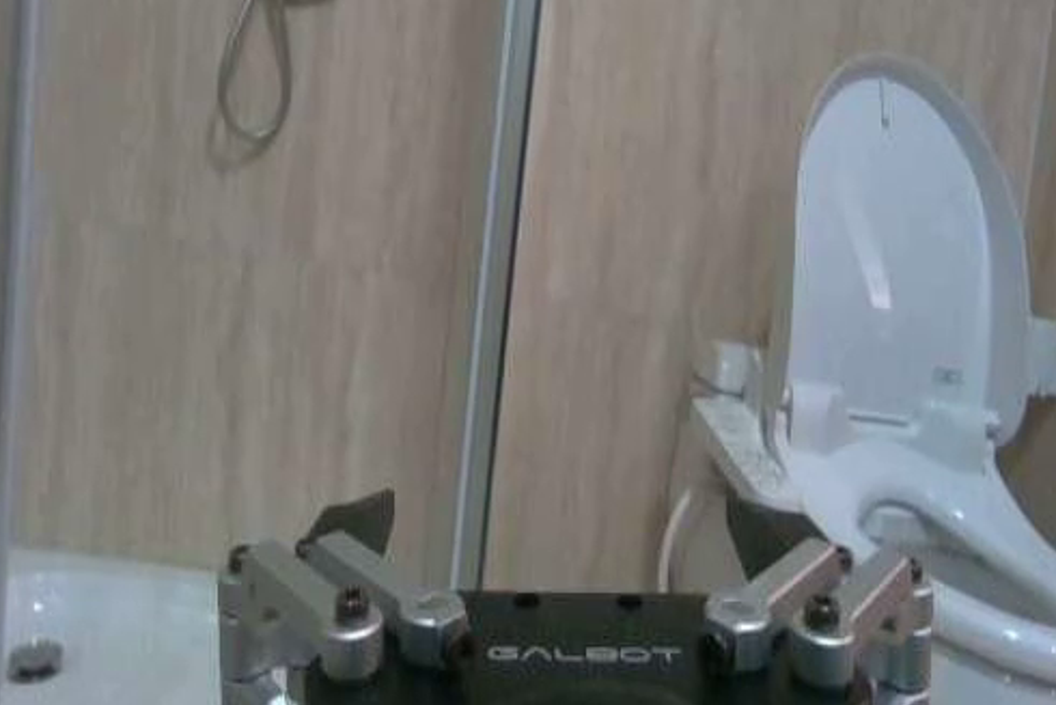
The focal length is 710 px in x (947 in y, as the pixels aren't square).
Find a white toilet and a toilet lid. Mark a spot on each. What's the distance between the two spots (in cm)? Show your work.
White toilet: pixel (897, 371), depth ≈ 113.2 cm
Toilet lid: pixel (908, 307), depth ≈ 114.5 cm
Gap in the image plane ≈ 8.1 cm
Depth gap = 114.5 - 113.2 = 1.3 cm
Total distance = √(gap in the image plane² + depth gap²) = √(8.1² + 1.3²) = 8.2 cm
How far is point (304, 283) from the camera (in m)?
1.279
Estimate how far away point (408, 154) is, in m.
1.305
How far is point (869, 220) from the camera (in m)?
1.154
